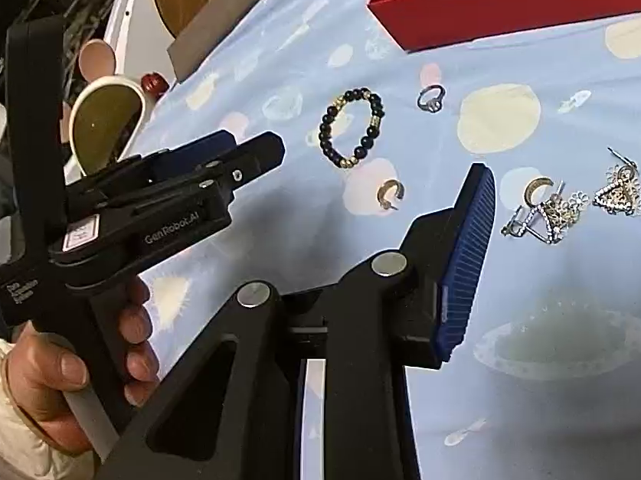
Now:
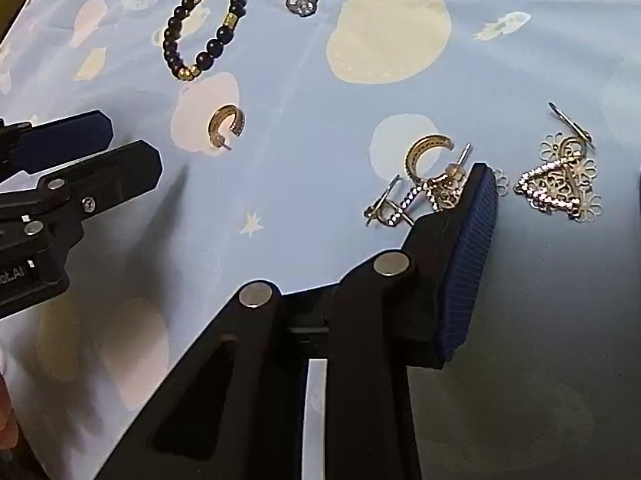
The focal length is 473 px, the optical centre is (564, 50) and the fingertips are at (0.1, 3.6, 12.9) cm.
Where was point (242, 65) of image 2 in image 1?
[393, 151]
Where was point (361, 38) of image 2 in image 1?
[481, 122]
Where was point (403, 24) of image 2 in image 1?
[508, 109]
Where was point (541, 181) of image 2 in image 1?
[607, 195]
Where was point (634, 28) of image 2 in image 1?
out of view
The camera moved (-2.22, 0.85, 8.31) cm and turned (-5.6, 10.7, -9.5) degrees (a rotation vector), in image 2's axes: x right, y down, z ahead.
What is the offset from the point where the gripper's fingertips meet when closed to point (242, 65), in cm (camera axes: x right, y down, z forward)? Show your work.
Match in image 1: (393, 151)
Lens distortion: too large to triangulate
Estimated depth ≈ 17.0 cm
Right of the camera ≈ -14.0 cm
Down from the camera ≈ 0.7 cm
Offset = (right, down, depth) - fingertips = (-14.0, 0.7, 17.0) - (0.1, 3.6, 12.9) = (-14.1, -2.9, 4.1) cm
Between the fingers? no
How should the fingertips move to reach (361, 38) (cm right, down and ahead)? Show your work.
Match in image 1: (481, 122)
Lens distortion: too large to triangulate
Estimated depth ≈ 17.0 cm
Right of the camera ≈ -7.8 cm
Down from the camera ≈ -0.4 cm
Offset = (right, down, depth) - fingertips = (-7.8, -0.4, 17.0) - (0.1, 3.6, 12.9) = (-7.9, -4.0, 4.1) cm
Between the fingers? no
